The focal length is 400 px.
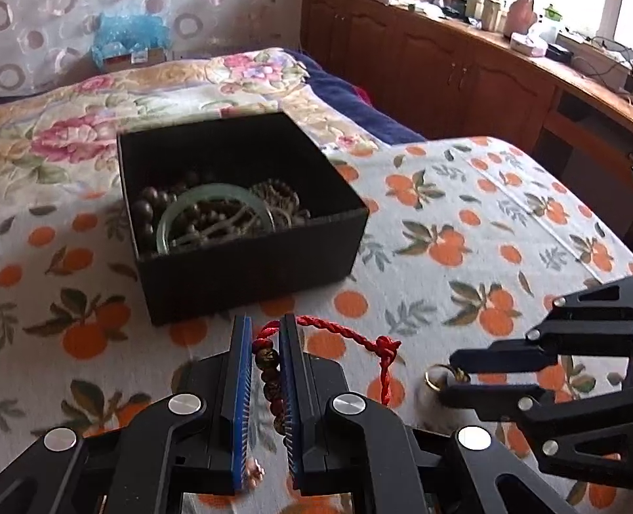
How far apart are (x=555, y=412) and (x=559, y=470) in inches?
1.09

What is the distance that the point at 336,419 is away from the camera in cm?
8.0

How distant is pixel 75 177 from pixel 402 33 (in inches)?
55.44

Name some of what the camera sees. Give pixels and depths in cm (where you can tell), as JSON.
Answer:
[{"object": "wooden cabinet", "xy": [464, 69], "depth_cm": 132.9}, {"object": "green bangle", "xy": [211, 206]}]

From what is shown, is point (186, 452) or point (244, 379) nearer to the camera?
point (186, 452)

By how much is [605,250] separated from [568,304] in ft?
0.67

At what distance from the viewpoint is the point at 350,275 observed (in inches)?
10.37

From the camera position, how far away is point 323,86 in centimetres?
123.9

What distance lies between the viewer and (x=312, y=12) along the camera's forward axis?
191.3cm

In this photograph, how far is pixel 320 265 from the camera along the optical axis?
0.767 ft

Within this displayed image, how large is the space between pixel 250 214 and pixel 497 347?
6.56 inches

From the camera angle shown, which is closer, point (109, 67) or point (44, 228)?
point (44, 228)

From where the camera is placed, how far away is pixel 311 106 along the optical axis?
3.660 feet

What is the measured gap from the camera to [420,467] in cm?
7.2

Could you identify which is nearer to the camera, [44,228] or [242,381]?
[242,381]

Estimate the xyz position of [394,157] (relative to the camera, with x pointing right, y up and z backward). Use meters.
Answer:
(0.076, 0.094, -0.373)

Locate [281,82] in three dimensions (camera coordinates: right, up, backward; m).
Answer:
(-0.104, 0.566, -1.227)

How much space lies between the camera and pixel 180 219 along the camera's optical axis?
0.791ft
